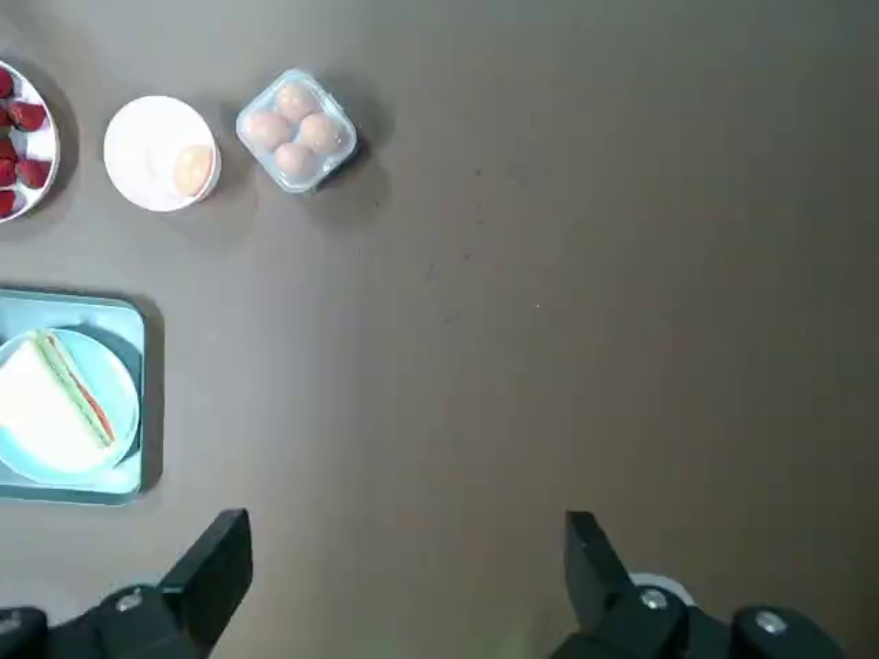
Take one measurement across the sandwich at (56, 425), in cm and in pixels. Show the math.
Physical span ≈ 15.7 cm
Endpoints: (13, 353), (83, 470)
Span in pixels = √((83 − 13)² + (470 − 353)²) = 136 px
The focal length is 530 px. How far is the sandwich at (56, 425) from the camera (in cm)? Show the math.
Distance from the camera = focal length × physical span ÷ span in pixels = 530 × 15.7 ÷ 136 = 61.2 cm
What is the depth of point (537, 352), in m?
0.629
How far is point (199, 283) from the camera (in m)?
0.618
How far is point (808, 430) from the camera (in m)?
0.641
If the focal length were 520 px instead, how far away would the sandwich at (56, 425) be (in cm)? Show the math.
Distance from the camera = focal length × physical span ÷ span in pixels = 520 × 15.7 ÷ 136 = 60.0 cm
